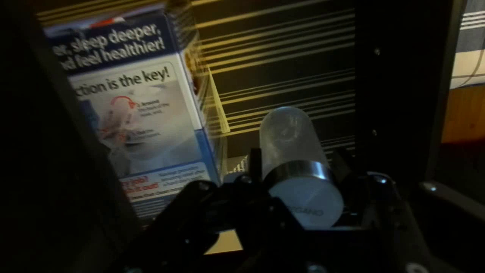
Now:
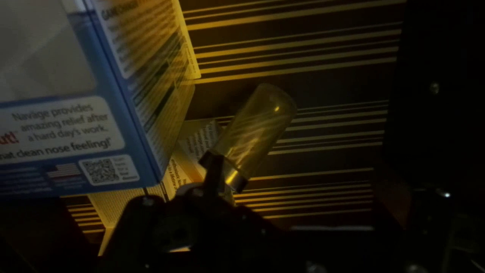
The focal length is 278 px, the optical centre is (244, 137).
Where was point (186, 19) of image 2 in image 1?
[220, 99]
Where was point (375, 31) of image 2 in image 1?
[338, 96]
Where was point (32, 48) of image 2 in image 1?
[175, 144]
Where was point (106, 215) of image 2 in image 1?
hidden
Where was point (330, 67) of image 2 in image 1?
[313, 119]
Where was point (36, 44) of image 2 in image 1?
[178, 143]
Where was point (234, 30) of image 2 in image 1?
[250, 103]
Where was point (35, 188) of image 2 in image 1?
[159, 211]
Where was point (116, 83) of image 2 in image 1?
[210, 155]
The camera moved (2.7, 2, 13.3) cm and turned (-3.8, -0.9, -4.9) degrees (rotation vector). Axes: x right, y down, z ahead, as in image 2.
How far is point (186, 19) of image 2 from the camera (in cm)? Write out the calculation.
Match in image 1: (220, 99)
Lens distortion: small
With the camera's turn undone = (220, 99) rotated by (3.8, 0.9, 4.9) degrees = (228, 78)
Shift in y = 78 - 19 = 59 px
Pixels from centre = 78 - 137 = -59 px
Depth = (focal length * move down - pixels from centre * move ahead) / shift = (278 * 2 - (-59) * 13.3) / 59 = (556 - (-784.7)) / 59 = 1340.7 / 59 = 22.7 cm
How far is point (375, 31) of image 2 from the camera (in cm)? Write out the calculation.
Match in image 1: (338, 96)
Lens distortion: small
With the camera's turn undone = (338, 96) rotated by (3.8, 0.9, 4.9) degrees = (348, 85)
Shift in y = 85 - 31 = 54 px
Pixels from centre = 85 - 137 = -52 px
Depth = (focal length * move down - pixels from centre * move ahead) / shift = (278 * 2 - (-52) * 13.3) / 54 = (556 - (-691.6)) / 54 = 1247.6 / 54 = 23.1 cm
